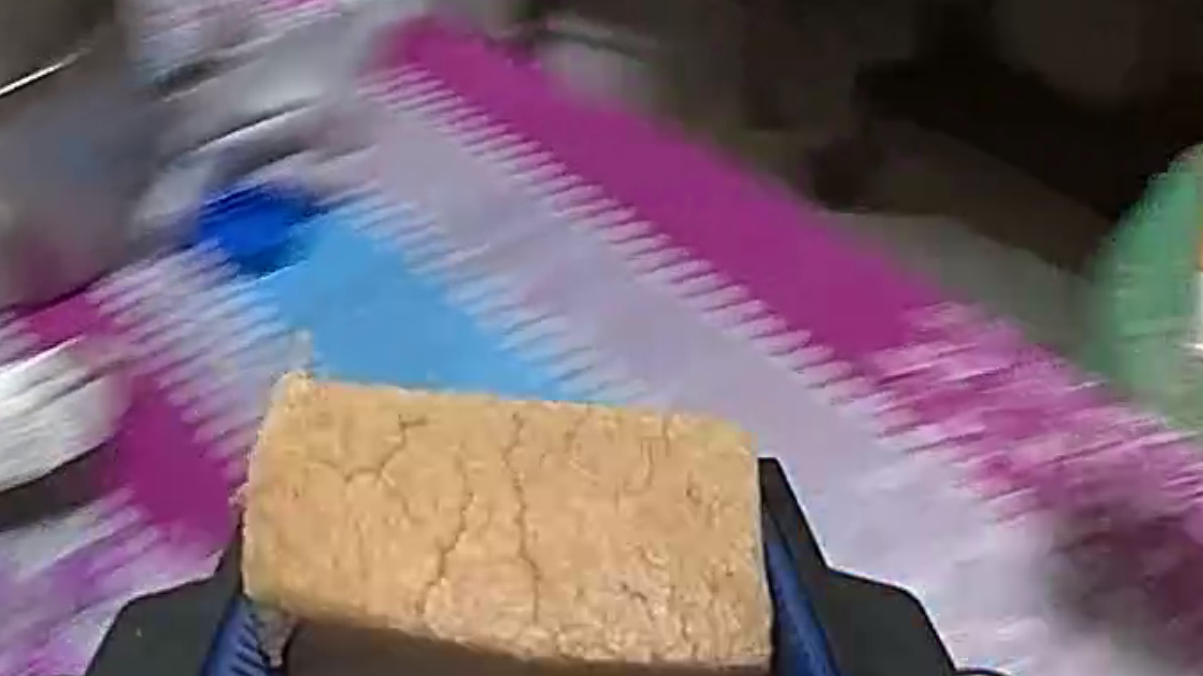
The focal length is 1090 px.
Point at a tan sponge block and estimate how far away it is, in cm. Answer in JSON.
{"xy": [508, 575], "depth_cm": 9.6}
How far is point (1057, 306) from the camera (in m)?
1.34
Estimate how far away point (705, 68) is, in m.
1.81
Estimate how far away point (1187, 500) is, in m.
0.28
